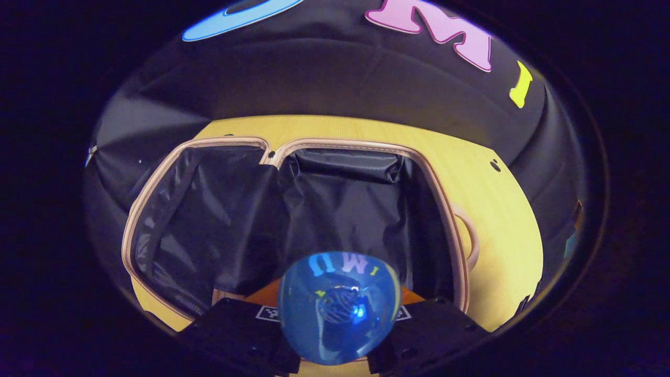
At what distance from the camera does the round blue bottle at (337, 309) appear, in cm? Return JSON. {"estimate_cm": 6.3}
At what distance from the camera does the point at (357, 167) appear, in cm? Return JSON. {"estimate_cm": 25.9}
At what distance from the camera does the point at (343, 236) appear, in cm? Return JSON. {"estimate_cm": 21.8}
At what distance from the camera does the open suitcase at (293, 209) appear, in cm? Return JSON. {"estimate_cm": 23.4}
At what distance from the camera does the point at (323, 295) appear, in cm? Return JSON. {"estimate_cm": 7.0}
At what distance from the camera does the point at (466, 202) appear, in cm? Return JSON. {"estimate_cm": 29.5}
